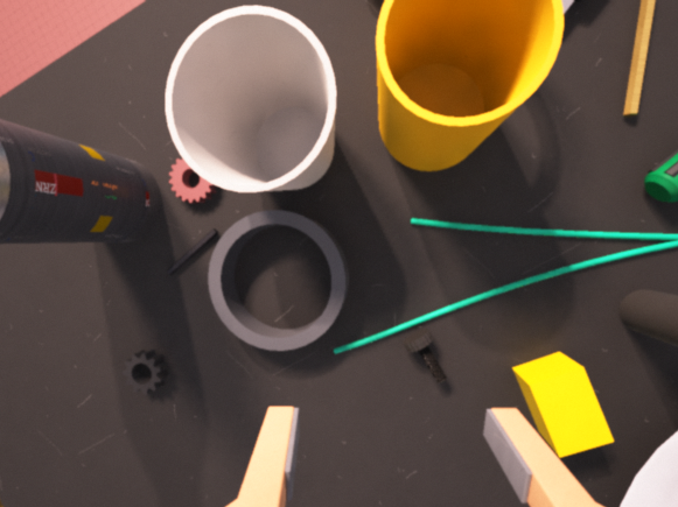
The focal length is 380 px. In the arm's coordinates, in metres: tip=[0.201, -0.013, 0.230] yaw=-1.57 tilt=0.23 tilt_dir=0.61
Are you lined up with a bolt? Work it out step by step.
Bolt: pixel (421, 345)
Where the gripper would land: (387, 329)
Gap right in the image: about 0.022 m
Gap up in the image: about -0.006 m
Image right, in the arm's axes = (cos(yaw), sin(yaw)) = (cos(-1.57), sin(-1.57)) = (0.001, -1.000)
Image up, in the arm's axes = (-sin(yaw), cos(yaw)) = (1.000, 0.001)
Move = gap right * image right + gap up * image up = 0.022 * (0.001, -1.000) + (-0.006) * (1.000, 0.001) = (-0.006, -0.022) m
New position = tip + move = (0.201, -0.013) + (-0.006, -0.022) = (0.195, -0.035) m
Length of the move = sqrt((-0.006)^2 + (-0.022)^2) = 0.023 m
Lined up (within 0.02 m)? 0.023 >= 0.02, so no
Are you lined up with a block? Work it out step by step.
Block: pixel (563, 403)
Where the gripper would land: (387, 329)
Gap right in the image: about 0.102 m
Gap up in the image: about -0.034 m
Image right, in the arm's axes = (cos(yaw), sin(yaw)) = (cos(-1.57), sin(-1.57)) = (0.001, -1.000)
Image up, in the arm's axes = (-sin(yaw), cos(yaw)) = (1.000, 0.001)
Move = gap right * image right + gap up * image up = 0.102 * (0.001, -1.000) + (-0.034) * (1.000, 0.001) = (-0.034, -0.102) m
New position = tip + move = (0.201, -0.013) + (-0.034, -0.102) = (0.167, -0.115) m
Length of the move = sqrt((-0.034)^2 + (-0.102)^2) = 0.108 m
Lined up (within 0.02 m)? 0.108 >= 0.02, so no
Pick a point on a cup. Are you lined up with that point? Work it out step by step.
Cup: pixel (253, 101)
Where the gripper would land: (387, 329)
Gap right in the image: about -0.085 m
Gap up in the image: about 0.149 m
Image right, in the arm's axes = (cos(yaw), sin(yaw)) = (cos(-1.57), sin(-1.57)) = (0.001, -1.000)
Image up, in the arm's axes = (-sin(yaw), cos(yaw)) = (1.000, 0.001)
Move = gap right * image right + gap up * image up = -0.085 * (0.001, -1.000) + 0.149 * (1.000, 0.001) = (0.149, 0.085) m
New position = tip + move = (0.201, -0.013) + (0.149, 0.085) = (0.350, 0.072) m
Length of the move = sqrt(0.149^2 + 0.085^2) = 0.172 m
Lined up (within 0.02 m)? 0.172 >= 0.02, so no
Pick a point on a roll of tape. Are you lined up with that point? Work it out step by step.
Roll of tape: pixel (230, 296)
Where the gripper would land: (387, 329)
Gap right in the image: about -0.110 m
Gap up in the image: about 0.023 m
Image right, in the arm's axes = (cos(yaw), sin(yaw)) = (cos(-1.57), sin(-1.57)) = (0.001, -1.000)
Image up, in the arm's axes = (-sin(yaw), cos(yaw)) = (1.000, 0.001)
Move = gap right * image right + gap up * image up = -0.110 * (0.001, -1.000) + 0.023 * (1.000, 0.001) = (0.023, 0.110) m
New position = tip + move = (0.201, -0.013) + (0.023, 0.110) = (0.224, 0.097) m
Length of the move = sqrt(0.023^2 + 0.110^2) = 0.112 m
Lined up (within 0.02 m)? 0.112 >= 0.02, so no
